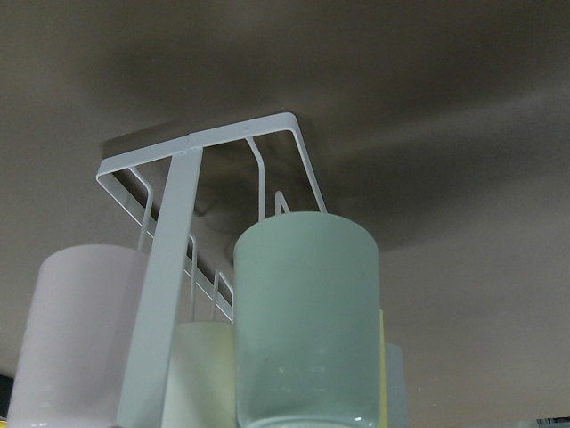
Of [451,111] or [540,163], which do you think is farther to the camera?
[540,163]

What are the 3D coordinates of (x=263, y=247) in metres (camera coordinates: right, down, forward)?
(-0.010, 0.014, 0.183)

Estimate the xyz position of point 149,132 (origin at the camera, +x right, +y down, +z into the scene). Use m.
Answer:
(-0.082, -0.050, 0.249)

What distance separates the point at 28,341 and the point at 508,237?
13.25 inches

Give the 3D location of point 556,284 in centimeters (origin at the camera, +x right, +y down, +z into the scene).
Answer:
(26.3, 6.6, 40.1)

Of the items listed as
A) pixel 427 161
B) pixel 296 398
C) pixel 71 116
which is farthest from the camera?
pixel 427 161

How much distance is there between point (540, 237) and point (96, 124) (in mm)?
341

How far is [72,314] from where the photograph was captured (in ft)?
0.61

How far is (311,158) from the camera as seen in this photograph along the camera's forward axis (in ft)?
0.88

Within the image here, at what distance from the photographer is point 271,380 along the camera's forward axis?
0.501ft

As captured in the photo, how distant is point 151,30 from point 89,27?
3.0 centimetres

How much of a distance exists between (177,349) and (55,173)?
0.14 m

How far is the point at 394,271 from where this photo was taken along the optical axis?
37.6 cm

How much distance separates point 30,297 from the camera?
15.92 inches

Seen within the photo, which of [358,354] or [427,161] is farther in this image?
[427,161]

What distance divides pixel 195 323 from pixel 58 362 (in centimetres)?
9.5

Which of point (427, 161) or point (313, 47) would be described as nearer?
point (313, 47)

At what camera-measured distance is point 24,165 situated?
0.27 m

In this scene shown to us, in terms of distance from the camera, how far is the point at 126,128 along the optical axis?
0.25 m

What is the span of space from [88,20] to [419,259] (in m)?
0.30

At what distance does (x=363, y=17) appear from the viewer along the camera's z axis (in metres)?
0.20

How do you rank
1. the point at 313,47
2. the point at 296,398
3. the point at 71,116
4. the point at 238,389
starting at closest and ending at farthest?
1. the point at 296,398
2. the point at 238,389
3. the point at 313,47
4. the point at 71,116

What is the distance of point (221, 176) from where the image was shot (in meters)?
0.28
